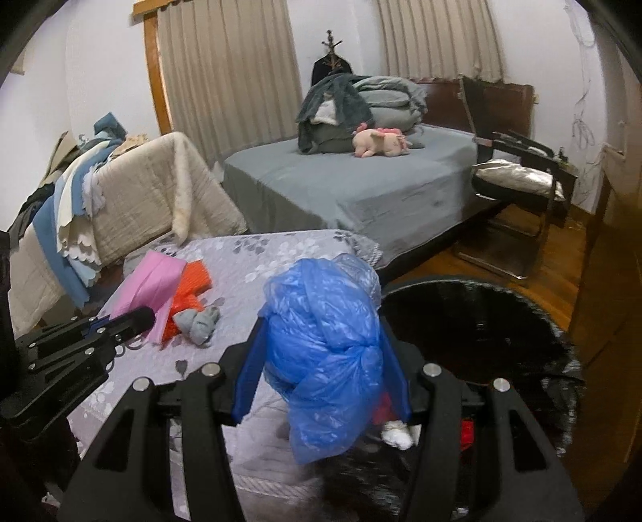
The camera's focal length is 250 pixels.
> At which pixel can you see a crumpled blue plastic bag, and how far away, in mm?
x=325, y=345, 99 mm
